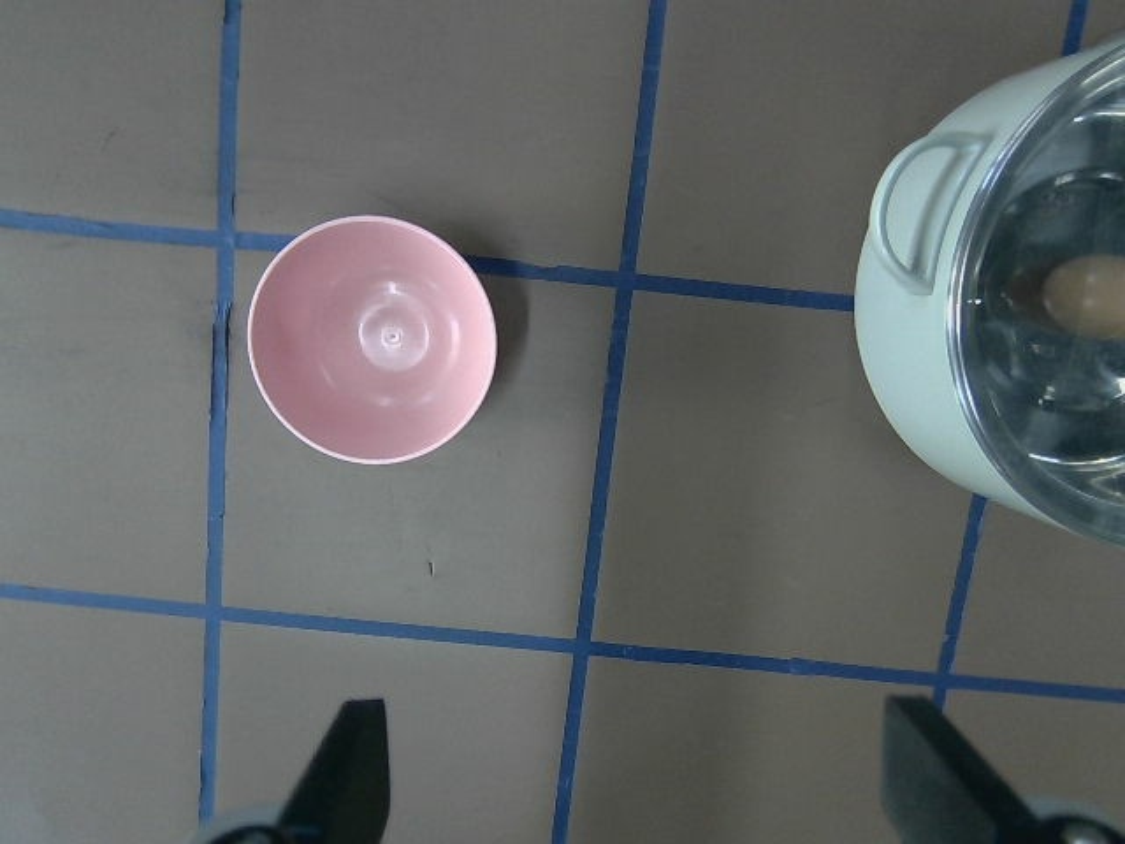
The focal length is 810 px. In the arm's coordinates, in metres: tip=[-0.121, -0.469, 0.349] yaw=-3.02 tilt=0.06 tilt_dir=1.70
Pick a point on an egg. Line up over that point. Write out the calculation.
Egg: at (1083, 289)
Spot straight below the gripper: (587, 424)
Error right in the picture ≈ 0.260 m
Error up in the picture ≈ 0.080 m
Picture right, in the arm's axes = (cos(yaw), sin(yaw)) = (cos(-3.02), sin(-3.02)) = (-0.993, -0.121)
Picture up, in the arm's axes = (-sin(yaw), cos(yaw)) = (0.121, -0.993)
Move = error right × picture right + error up × picture up = 0.260 × (-0.993, -0.121) + 0.080 × (0.121, -0.993) = (-0.249, -0.111) m
New position = tip + move = (-0.121, -0.469) + (-0.249, -0.111) = (-0.370, -0.580) m
Length of the move = √((-0.249)² + (-0.111)²) = 0.273 m
Already lined up (within 0.02 m)? 0.273 ≥ 0.02, so no
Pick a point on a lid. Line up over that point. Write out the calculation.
Lid: at (1037, 320)
Spot straight below the gripper: (587, 424)
Error right in the picture ≈ 0.246 m
Error up in the picture ≈ 0.063 m
Picture right, in the arm's axes = (cos(yaw), sin(yaw)) = (cos(-3.02), sin(-3.02)) = (-0.993, -0.121)
Picture up, in the arm's axes = (-sin(yaw), cos(yaw)) = (0.121, -0.993)
Move = error right × picture right + error up × picture up = 0.246 × (-0.993, -0.121) + 0.063 × (0.121, -0.993) = (-0.237, -0.092) m
New position = tip + move = (-0.121, -0.469) + (-0.237, -0.092) = (-0.358, -0.561) m
Length of the move = √((-0.237)² + (-0.092)²) = 0.254 m
Already lined up (within 0.02 m)? 0.254 ≥ 0.02, so no
